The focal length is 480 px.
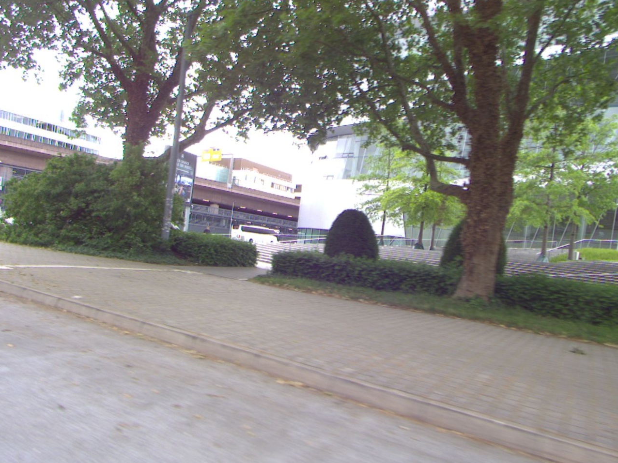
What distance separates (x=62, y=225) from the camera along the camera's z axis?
58.0 feet

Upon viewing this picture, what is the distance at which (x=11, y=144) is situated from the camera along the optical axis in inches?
2972

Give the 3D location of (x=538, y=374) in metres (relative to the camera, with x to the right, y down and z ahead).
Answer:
(2.92, 1.75, 6.00)

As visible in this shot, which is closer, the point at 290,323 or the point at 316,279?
the point at 290,323

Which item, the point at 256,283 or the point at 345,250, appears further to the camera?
the point at 345,250

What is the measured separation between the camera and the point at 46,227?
57.1 ft

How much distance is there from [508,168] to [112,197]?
13367 millimetres

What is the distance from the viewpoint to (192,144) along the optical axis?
20.2 metres

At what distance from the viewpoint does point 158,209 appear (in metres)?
20.3

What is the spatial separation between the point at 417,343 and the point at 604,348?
190 inches

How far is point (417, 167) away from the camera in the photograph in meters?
39.2

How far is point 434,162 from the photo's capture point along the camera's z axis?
14.7m

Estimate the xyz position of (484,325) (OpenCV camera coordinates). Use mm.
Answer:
(3932, 2035, 10605)

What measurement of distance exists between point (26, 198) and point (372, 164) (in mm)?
35953

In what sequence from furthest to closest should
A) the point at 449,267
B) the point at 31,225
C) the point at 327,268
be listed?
the point at 31,225 > the point at 327,268 > the point at 449,267

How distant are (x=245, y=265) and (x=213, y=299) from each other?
10712 millimetres

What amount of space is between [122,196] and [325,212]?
59916mm

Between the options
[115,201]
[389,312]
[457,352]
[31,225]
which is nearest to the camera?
[457,352]

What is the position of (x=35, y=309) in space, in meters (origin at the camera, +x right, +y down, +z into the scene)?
(-4.18, 1.15, 7.27)

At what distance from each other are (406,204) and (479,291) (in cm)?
2819

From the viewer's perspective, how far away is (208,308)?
26.8 ft

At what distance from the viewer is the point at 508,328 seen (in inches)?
423

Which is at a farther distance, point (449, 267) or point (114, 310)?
point (449, 267)
